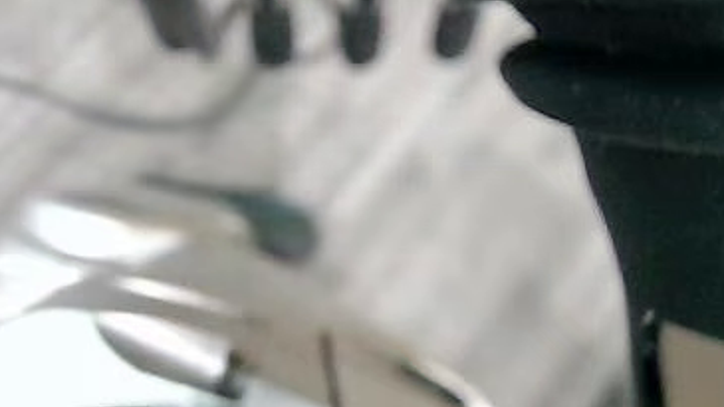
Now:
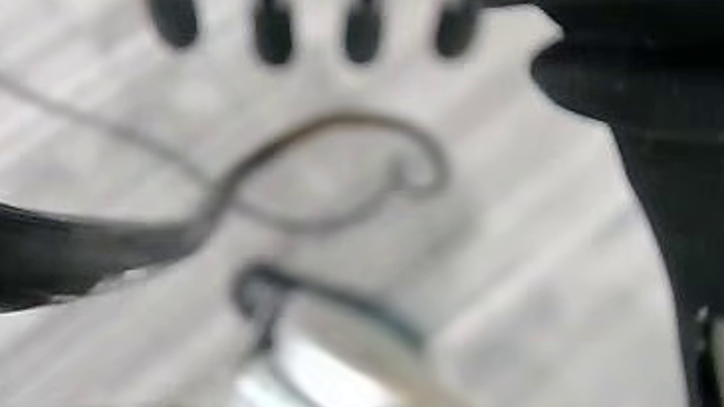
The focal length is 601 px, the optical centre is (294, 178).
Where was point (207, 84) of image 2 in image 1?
[46, 12]
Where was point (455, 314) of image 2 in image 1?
[332, 185]
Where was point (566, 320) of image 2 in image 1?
[432, 169]
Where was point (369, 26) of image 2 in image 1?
on the gripper
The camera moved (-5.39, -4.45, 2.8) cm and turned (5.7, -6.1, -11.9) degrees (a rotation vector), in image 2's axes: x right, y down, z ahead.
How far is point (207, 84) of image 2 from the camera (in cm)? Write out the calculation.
Match in image 1: (46, 12)
Lens distortion: small
With the camera's turn undone = (46, 12) rotated by (-5.7, 6.1, 11.9) degrees = (153, 41)
Disparity in x = 153 − 207 = -54 px
Pixels from centre = 153 − 294 = -141 px
Depth = (focal length × move right − pixels from centre × move ahead) / disparity = (601 × (-5.39) − (-141) × 2.8) / (-54) = (-3239.39 − (-394.8)) / (-54) = -2844.59 / (-54) = 52.7 cm
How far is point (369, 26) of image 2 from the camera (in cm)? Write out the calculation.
Match in image 1: it moves with the camera, so can't triangulate
Depth ≈ 17.4 cm
